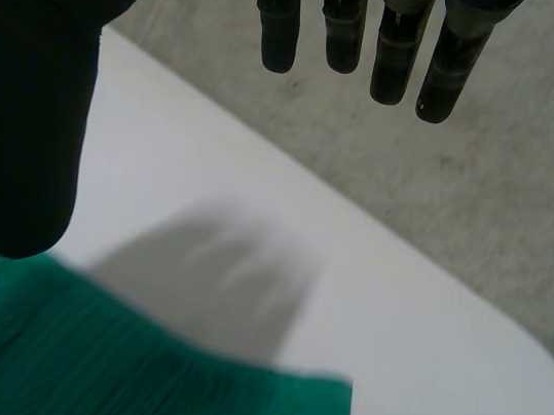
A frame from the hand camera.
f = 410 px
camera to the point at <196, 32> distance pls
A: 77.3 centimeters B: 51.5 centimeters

B

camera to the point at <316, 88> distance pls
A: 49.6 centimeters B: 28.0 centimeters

A

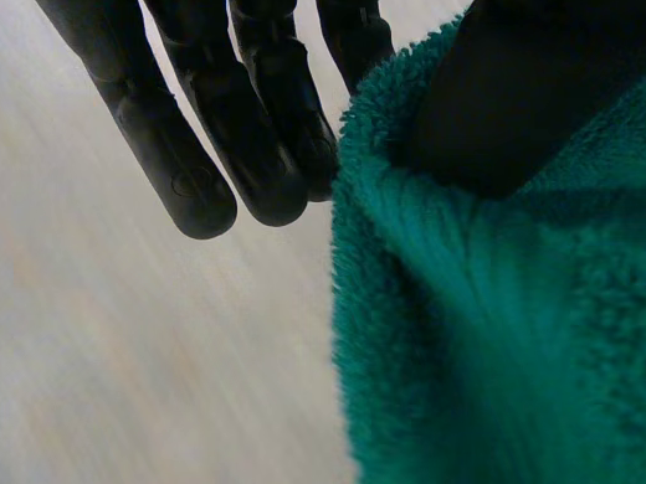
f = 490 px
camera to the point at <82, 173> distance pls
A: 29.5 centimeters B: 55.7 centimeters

B

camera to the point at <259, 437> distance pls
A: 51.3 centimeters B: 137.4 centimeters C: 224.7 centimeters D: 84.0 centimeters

A

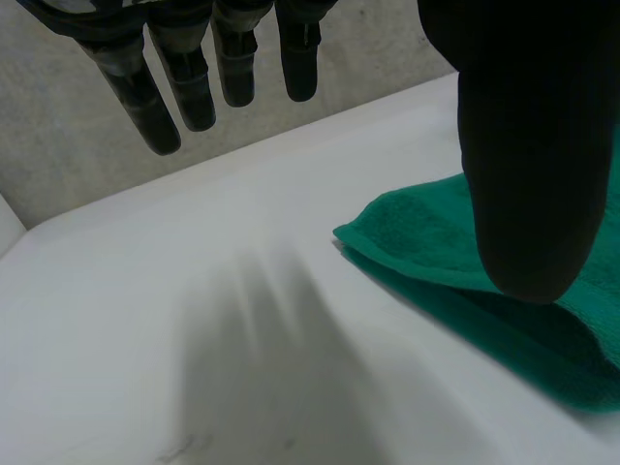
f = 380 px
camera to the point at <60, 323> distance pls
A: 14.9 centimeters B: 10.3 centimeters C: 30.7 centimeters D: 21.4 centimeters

C

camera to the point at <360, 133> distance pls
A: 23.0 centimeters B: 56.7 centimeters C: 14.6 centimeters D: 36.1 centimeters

B

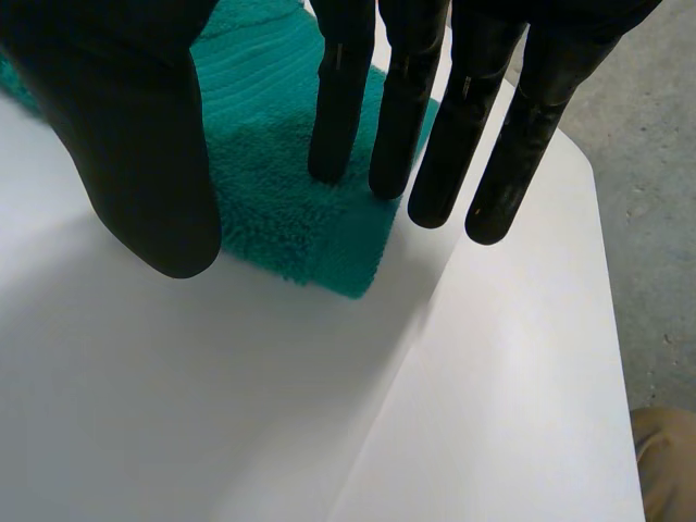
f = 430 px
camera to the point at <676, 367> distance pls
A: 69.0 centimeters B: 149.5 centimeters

A

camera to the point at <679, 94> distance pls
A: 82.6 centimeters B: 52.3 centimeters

B

